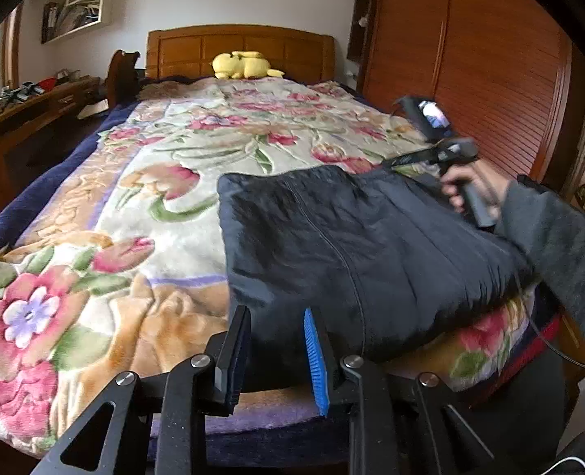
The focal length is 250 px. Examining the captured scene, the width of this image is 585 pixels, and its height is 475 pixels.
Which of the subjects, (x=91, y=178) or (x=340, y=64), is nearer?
(x=91, y=178)

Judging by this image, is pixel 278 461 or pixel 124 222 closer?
pixel 278 461

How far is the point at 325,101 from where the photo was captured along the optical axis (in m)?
1.152

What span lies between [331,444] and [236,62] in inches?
69.17

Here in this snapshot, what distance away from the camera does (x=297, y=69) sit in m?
1.626

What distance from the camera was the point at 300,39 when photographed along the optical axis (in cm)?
151.7

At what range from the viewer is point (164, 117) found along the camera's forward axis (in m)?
0.802

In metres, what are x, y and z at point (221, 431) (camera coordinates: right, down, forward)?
(-0.044, 0.124, 0.122)

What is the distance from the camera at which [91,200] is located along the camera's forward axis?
0.335 m

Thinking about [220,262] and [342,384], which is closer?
[342,384]

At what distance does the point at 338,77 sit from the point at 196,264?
214.6 centimetres

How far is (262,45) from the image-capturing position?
1.461 metres

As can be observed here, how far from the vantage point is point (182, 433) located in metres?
0.043

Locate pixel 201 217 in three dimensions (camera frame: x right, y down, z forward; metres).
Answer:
(-0.124, -0.029, 0.329)

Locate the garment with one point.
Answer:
(346, 256)

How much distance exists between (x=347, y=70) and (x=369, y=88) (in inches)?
19.06

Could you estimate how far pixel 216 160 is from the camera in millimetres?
484

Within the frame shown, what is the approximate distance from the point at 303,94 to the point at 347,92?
1.468 feet
